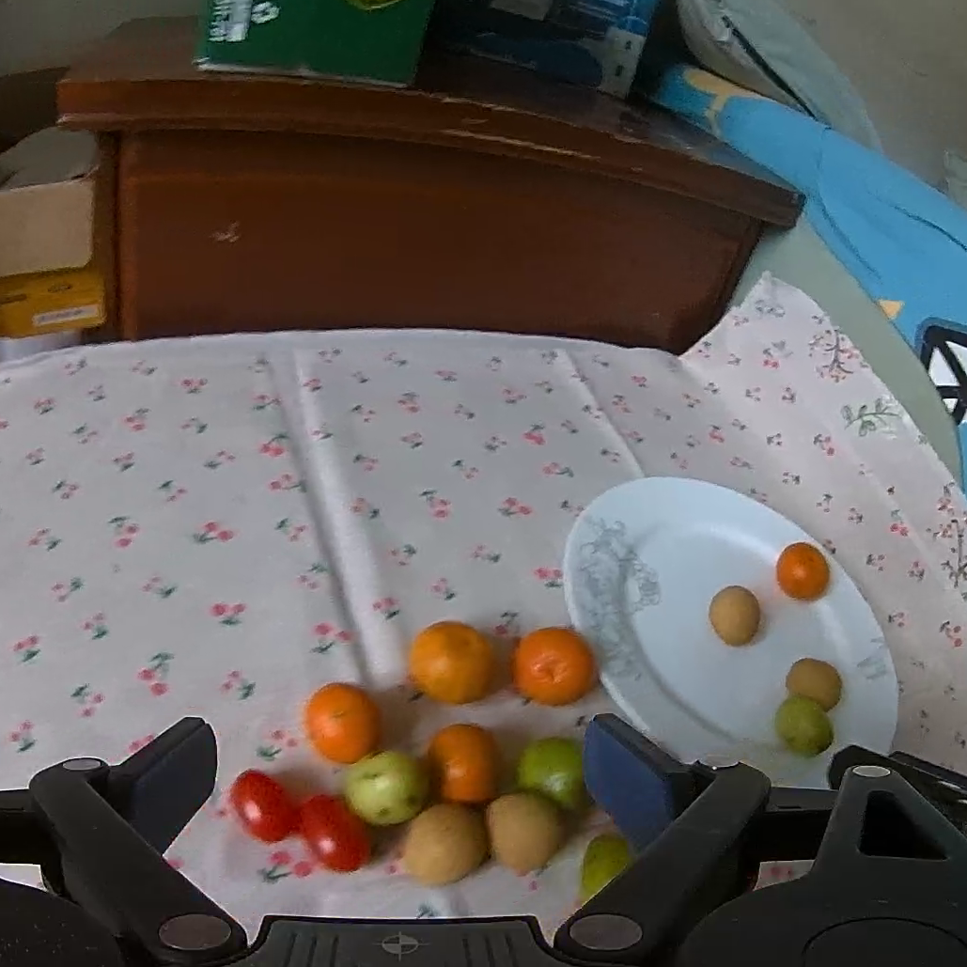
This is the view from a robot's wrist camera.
Prompt: Is the tangerine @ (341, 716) supposed to come closer to the camera or go farther from the camera to get to the white plate @ (654, 547)?
Response: farther

Prompt: The tangerine stays where it is. Does the white plate @ (654, 547) need to move up or down in the image to get there?
Response: down

Prompt: The gripper's maximum opening is 60 millimetres. Is the tangerine narrow enough to go between the fingers? True or false?
Response: true

Prompt: left or right: which way does the white plate @ (654, 547) go to reach the tangerine?
Response: left

